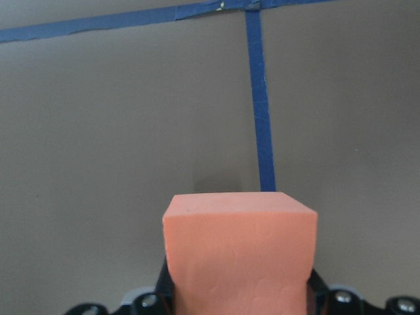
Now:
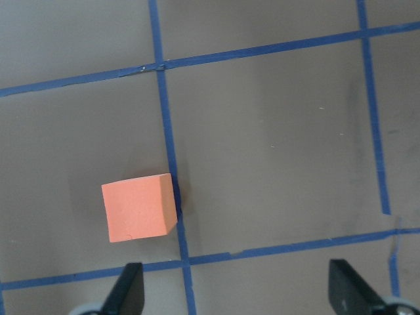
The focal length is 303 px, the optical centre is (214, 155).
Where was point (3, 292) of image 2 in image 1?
out of view
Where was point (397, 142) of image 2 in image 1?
out of view
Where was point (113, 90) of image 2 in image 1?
[164, 44]
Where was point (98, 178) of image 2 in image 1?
[128, 204]
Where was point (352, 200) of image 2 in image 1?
out of view
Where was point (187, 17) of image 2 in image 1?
out of view
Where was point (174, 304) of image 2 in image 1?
out of view
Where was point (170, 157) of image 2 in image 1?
[264, 171]
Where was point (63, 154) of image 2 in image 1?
[68, 158]
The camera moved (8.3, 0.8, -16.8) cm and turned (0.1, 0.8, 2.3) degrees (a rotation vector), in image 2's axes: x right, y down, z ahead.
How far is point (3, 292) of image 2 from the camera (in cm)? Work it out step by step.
In image 1: out of view, so can't triangulate
Depth by eye ≈ 37.7 cm
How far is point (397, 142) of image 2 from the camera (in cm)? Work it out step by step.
In image 1: out of view, so can't triangulate
Depth by eye ≈ 35.7 cm
